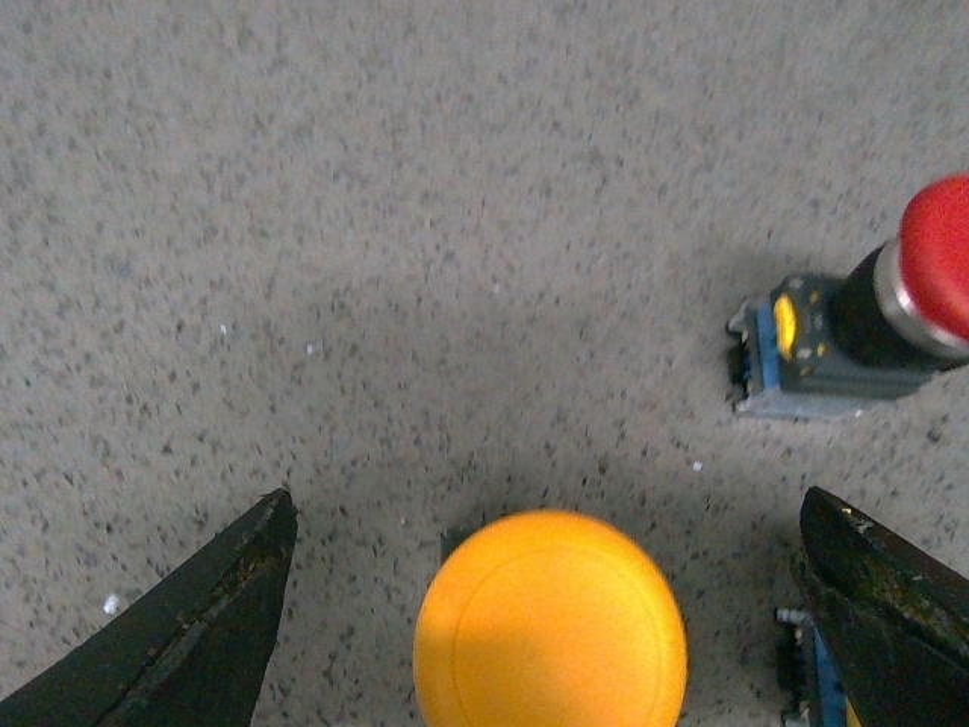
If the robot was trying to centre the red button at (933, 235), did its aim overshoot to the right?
no
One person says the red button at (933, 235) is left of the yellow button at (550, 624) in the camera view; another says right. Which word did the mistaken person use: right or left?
left
